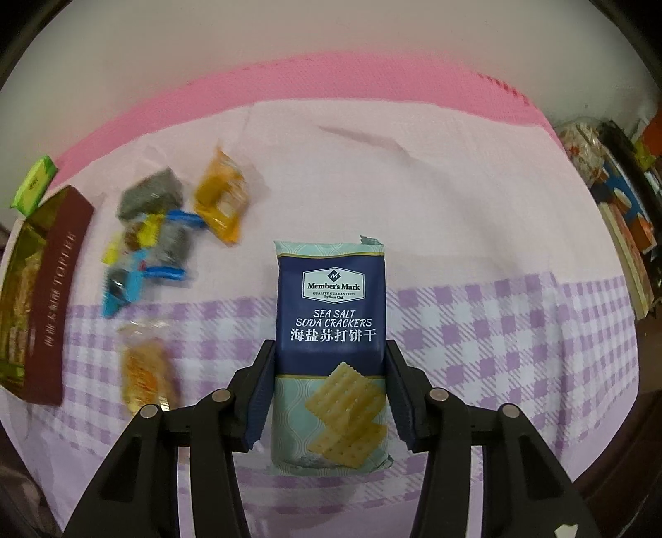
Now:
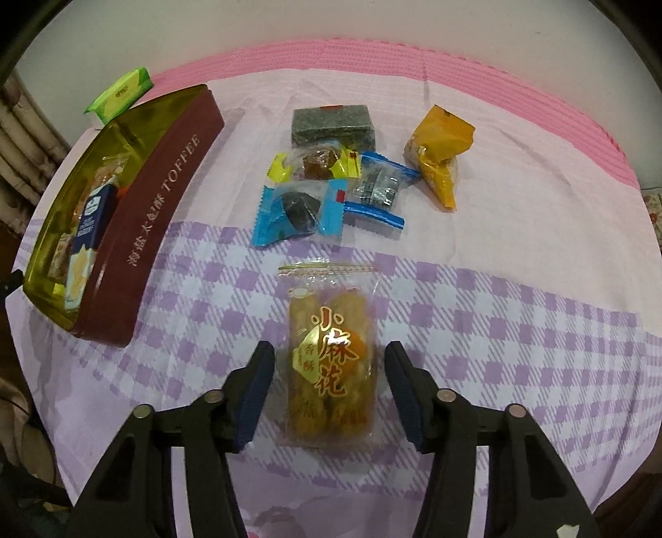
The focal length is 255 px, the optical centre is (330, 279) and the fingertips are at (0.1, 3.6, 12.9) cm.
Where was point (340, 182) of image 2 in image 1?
[141, 253]
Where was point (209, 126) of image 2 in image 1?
[80, 219]
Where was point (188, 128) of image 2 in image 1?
[63, 227]
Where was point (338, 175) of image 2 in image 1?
[143, 245]
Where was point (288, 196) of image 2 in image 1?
[111, 276]
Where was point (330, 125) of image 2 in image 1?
[139, 201]
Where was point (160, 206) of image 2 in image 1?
[57, 297]
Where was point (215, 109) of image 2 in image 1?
[83, 201]
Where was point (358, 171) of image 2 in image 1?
[156, 236]
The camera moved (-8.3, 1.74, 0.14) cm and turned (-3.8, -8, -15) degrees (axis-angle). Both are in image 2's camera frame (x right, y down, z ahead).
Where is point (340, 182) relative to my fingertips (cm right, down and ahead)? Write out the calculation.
Same point in image 1: (141, 253)
Lens distortion: too large to triangulate
Depth by eye: about 15.4 cm
Right of the camera: about 0.7 cm
Down from the camera: about -6.2 cm
From the fingertips = (right, down, depth) - fingertips = (0.7, -6.2, 15.4) - (0.1, 3.6, 12.9) = (0.6, -9.8, 2.5) cm
Between the fingers? no
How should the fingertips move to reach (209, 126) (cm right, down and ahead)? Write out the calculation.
Same point in image 1: (80, 219)
Lens distortion: too large to triangulate
Depth by eye: about 19.4 cm
Right of the camera: about -11.6 cm
Down from the camera: about -14.8 cm
From the fingertips = (right, down, depth) - fingertips = (-11.6, -14.8, 19.4) - (0.1, 3.6, 12.9) = (-11.7, -18.4, 6.5) cm
Between the fingers? no
